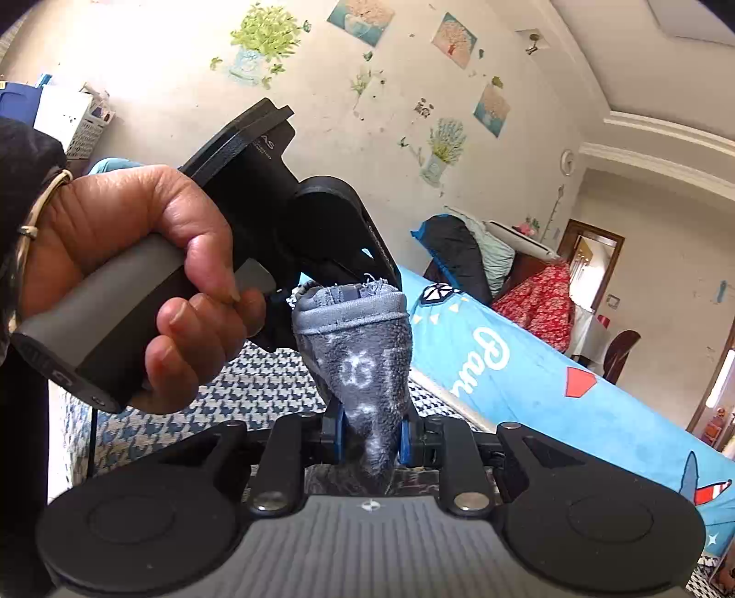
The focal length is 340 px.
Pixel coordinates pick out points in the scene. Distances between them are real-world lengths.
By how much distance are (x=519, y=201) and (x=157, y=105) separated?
8.239 ft

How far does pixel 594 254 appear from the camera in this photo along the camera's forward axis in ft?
12.209

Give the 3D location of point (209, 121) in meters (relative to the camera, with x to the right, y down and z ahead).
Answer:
(-0.695, -0.855, 1.183)

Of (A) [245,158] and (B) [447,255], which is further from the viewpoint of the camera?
(B) [447,255]

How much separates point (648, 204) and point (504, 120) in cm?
255.5

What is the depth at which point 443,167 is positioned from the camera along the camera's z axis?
1.924 metres

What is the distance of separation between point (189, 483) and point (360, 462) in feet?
0.200

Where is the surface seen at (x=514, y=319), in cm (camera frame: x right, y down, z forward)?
(65.5, -0.1, 146.1)

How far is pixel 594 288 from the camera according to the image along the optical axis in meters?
3.665

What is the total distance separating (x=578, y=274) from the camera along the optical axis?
3902mm

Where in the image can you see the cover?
(183,414)

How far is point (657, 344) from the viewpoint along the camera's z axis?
276.2 centimetres

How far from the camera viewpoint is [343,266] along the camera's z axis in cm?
18.6

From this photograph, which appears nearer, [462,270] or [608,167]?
[462,270]

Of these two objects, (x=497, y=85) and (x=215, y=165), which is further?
(x=497, y=85)

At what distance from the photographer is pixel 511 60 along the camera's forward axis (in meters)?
1.801

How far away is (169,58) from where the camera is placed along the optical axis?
3.077 ft

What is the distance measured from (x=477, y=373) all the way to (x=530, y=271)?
3.626 feet
